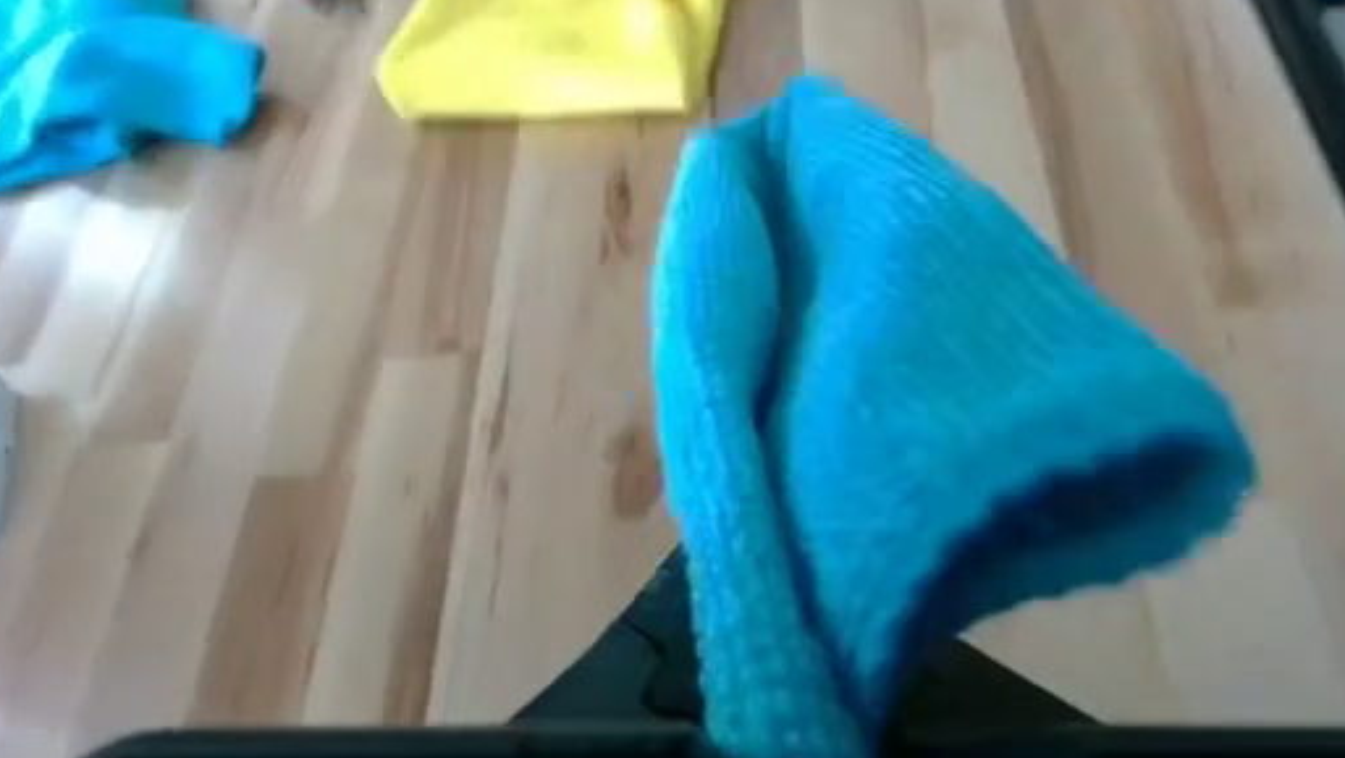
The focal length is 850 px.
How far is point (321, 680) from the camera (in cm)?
28.2
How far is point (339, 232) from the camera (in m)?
0.382
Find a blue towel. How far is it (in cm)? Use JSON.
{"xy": [61, 64], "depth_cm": 41.9}
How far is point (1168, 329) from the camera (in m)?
0.285
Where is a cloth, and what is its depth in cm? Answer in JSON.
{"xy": [562, 24], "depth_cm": 39.1}
